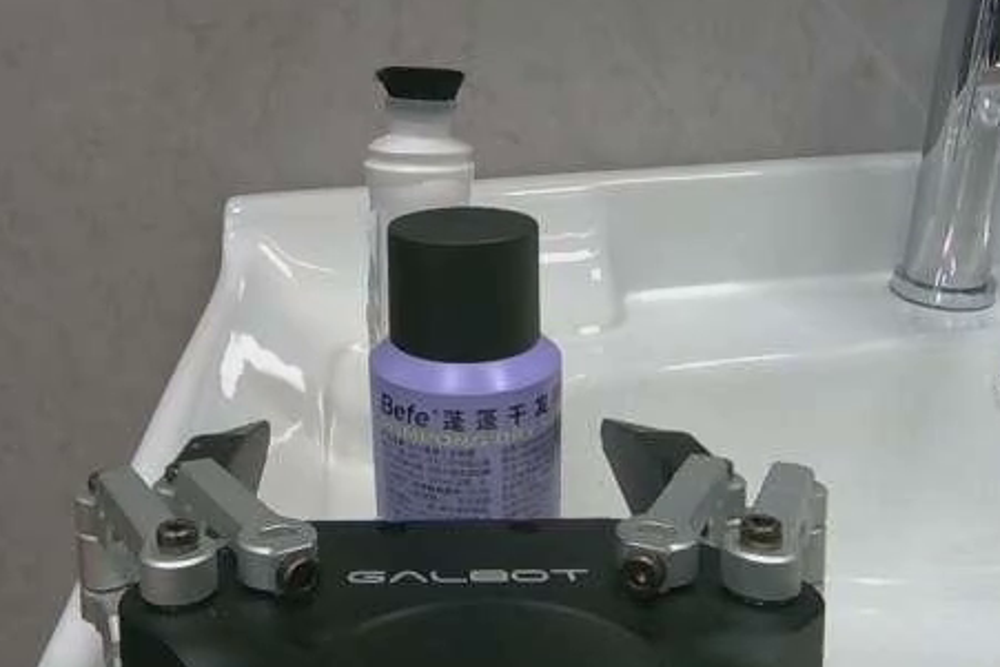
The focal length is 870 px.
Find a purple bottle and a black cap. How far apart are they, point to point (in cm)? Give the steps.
Purple bottle: at (466, 375), depth ≈ 18.5 cm
Black cap: at (462, 260), depth ≈ 18.1 cm
Gap across the image ≈ 2.5 cm
Depth gap = 18.5 − 18.1 = 0.4 cm
Straight-line distance = √(gap across the image² + depth gap²) = √(2.5² + 0.4²) = 2.5 cm
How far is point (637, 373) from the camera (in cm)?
42.1
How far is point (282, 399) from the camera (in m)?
0.366
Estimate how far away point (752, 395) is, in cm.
42.2
